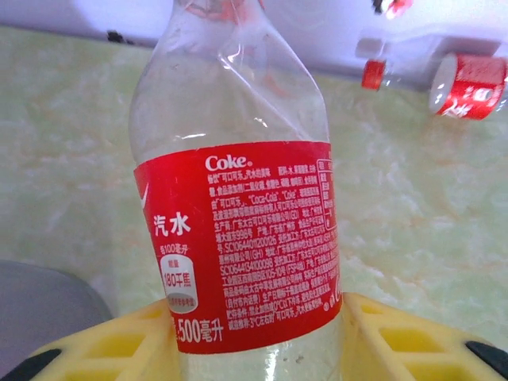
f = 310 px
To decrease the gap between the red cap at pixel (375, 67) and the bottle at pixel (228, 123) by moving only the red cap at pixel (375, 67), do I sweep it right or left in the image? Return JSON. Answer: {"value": "left"}
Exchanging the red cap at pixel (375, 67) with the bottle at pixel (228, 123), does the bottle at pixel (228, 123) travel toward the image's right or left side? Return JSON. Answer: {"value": "right"}
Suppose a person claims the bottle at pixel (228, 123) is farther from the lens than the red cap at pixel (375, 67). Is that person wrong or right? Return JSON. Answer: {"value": "wrong"}
